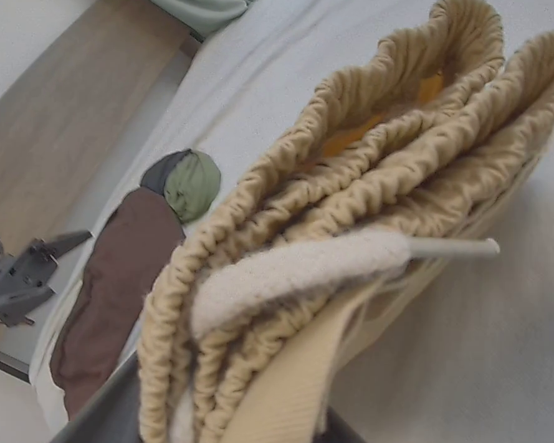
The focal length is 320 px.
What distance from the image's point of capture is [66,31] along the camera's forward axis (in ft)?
2.862

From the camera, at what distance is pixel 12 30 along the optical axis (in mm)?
754

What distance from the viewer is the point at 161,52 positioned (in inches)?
45.05

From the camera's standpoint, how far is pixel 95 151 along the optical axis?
92.9cm

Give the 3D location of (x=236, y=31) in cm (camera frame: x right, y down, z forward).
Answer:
(-11.7, -64.0, 97.6)

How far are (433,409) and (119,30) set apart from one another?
137.9 centimetres

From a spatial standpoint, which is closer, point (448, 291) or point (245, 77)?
point (448, 291)

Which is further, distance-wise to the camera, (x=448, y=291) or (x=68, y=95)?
(x=68, y=95)

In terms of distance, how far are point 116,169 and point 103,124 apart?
0.548 feet

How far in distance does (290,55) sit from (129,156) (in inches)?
28.19

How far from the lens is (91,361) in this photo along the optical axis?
0.432 m

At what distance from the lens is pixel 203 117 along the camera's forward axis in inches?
27.85

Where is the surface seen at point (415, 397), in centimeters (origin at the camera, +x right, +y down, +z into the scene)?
(8.9, 11.0, 19.1)

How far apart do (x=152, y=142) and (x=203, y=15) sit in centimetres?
60.7

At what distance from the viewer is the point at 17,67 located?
2.536ft

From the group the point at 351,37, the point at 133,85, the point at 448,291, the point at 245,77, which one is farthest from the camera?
the point at 133,85

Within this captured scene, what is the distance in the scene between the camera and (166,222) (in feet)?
1.664

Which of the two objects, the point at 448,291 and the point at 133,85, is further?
the point at 133,85

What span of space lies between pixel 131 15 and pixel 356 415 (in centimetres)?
142.9

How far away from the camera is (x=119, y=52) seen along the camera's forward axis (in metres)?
1.017

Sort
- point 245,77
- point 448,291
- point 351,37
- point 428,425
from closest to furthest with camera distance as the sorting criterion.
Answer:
point 428,425 → point 448,291 → point 351,37 → point 245,77

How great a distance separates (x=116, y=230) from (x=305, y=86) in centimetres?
42.0

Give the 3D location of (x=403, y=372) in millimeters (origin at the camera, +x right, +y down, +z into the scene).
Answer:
(85, 98, 204)
